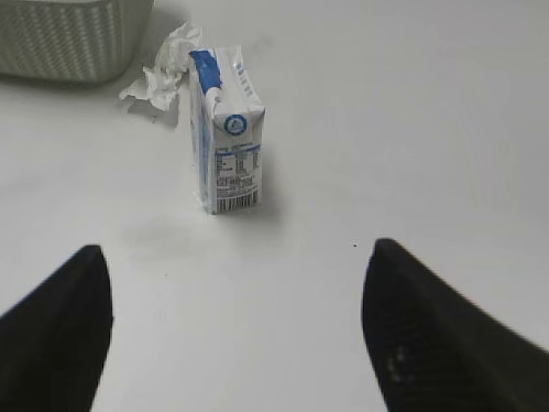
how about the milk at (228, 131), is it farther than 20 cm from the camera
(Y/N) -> Y.
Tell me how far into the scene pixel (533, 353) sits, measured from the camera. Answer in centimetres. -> Estimated at 8 cm.
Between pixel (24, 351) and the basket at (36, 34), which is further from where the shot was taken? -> It would be the basket at (36, 34).
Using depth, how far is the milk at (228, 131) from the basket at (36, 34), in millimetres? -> roughly 205 mm
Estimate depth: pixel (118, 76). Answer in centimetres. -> 47 cm, roughly.
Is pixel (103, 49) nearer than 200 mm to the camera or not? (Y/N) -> N.
